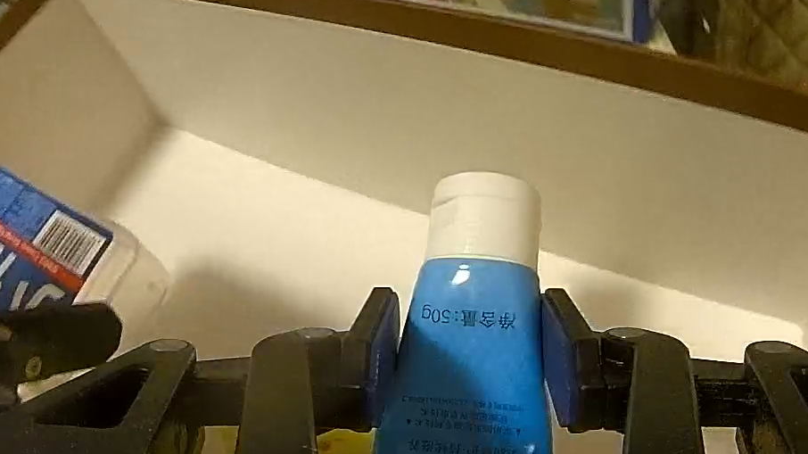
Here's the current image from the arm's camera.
The width of the white cap is 2.4 centimeters.
The 3D distance between the white cap at (482, 213) and the blue hand cream tube at (467, 410) comes to 4.3 centimeters.
Between the blue hand cream tube and the white cap, the lens is nearest to the blue hand cream tube.
